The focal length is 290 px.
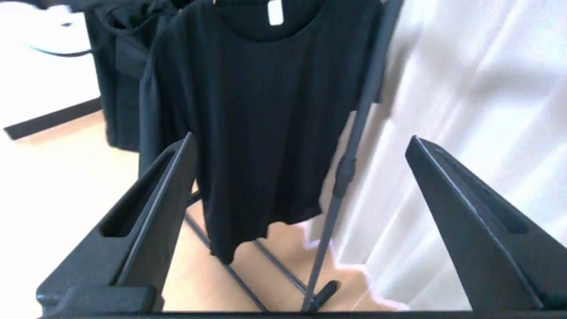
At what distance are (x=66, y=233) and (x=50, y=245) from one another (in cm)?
6.7

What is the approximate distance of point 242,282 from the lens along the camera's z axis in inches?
44.57

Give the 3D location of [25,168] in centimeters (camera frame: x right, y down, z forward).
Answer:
(-132.4, 3.8, 144.5)

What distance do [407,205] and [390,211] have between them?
0.096 m

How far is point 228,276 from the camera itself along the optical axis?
1.160m

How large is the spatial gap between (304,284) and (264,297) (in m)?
0.166

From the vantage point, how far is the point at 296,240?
128.7 centimetres

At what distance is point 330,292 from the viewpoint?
111.5 centimetres

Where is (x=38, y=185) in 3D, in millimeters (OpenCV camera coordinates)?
(-1198, 119, 1379)

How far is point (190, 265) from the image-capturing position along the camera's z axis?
1.180 metres

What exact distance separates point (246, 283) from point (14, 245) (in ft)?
3.214

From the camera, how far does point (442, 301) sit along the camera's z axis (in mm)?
875

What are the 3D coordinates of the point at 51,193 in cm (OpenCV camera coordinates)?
(-111.4, 15.6, 135.9)

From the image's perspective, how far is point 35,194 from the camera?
134.5 cm

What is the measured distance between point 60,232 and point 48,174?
0.403 m

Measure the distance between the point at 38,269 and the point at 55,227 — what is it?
0.639 ft

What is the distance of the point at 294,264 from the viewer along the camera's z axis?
3.958 feet

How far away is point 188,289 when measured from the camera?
1.113 meters
